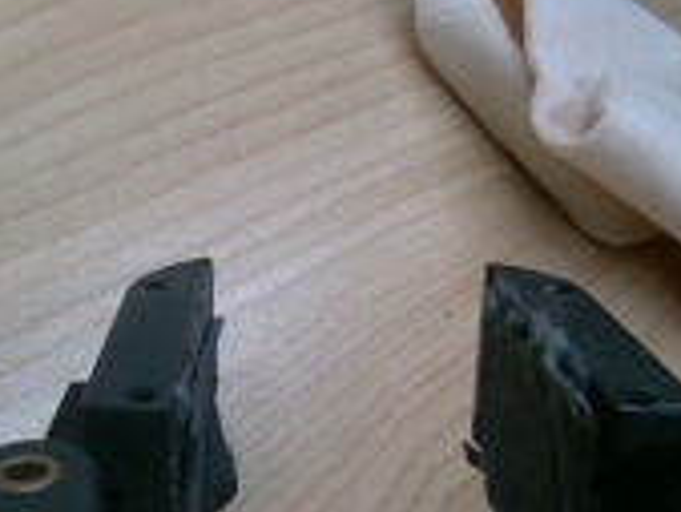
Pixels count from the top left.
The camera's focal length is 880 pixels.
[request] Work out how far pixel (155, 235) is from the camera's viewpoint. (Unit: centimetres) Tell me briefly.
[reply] The estimated depth of pixel (155, 235) from the camera is 13.3 cm.
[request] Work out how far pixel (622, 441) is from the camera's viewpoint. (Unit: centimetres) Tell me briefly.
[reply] The estimated depth of pixel (622, 441) from the camera is 7.0 cm.
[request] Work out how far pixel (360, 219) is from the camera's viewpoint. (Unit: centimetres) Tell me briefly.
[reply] The estimated depth of pixel (360, 219) from the camera is 15.5 cm.
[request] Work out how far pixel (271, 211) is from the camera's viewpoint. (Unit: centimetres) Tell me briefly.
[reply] The estimated depth of pixel (271, 211) from the camera is 14.7 cm.
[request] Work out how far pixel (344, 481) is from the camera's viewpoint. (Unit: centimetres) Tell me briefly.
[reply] The estimated depth of pixel (344, 481) from the camera is 12.4 cm.
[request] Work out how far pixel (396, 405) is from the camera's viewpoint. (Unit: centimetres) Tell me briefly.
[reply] The estimated depth of pixel (396, 405) from the camera is 13.6 cm.
